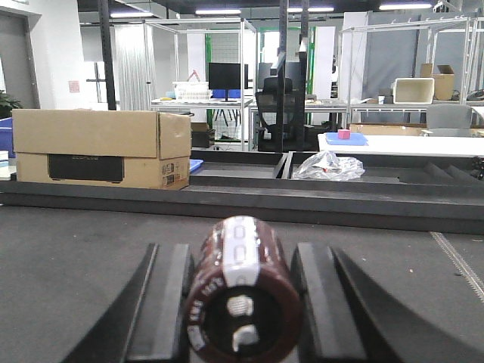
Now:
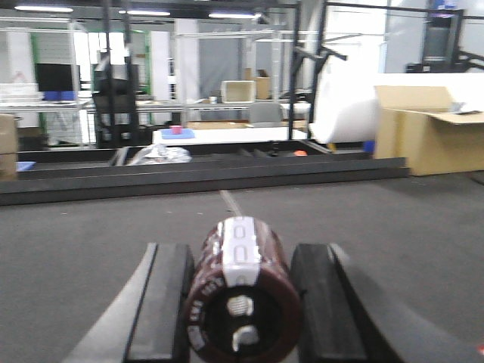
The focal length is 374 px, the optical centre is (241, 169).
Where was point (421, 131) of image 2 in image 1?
out of view
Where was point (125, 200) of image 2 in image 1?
[301, 226]
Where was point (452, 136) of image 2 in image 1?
out of view
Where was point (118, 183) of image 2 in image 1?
[295, 205]
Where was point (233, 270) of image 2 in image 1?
moved
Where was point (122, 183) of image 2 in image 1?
[299, 205]
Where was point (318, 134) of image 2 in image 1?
out of view
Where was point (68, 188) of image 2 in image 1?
[241, 204]
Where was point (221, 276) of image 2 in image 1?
moved
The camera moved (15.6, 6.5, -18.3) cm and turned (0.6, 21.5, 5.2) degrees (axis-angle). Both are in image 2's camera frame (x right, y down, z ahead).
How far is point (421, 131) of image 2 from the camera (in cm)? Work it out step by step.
Same point in image 1: out of view, so can't triangulate
Estimated depth ~ 131.0 cm
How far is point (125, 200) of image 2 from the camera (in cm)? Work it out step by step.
Same point in image 1: (301, 226)
Lens distortion: small
Corrected for the turn = (301, 226) rotated by (-0.6, -21.5, -5.2) degrees = (164, 231)
Parallax in x = 164 - 125 = 39 px
Pixels from centre = 164 - 241 = -77 px
Depth = (focal length * move right - pixels from centre * move ahead) / parallax = (374 * 15.6 - (-77) * (-18.3)) / 39 = (5834.4 - 1409.1) / 39 = 4425.3 / 39 = 113.5 cm
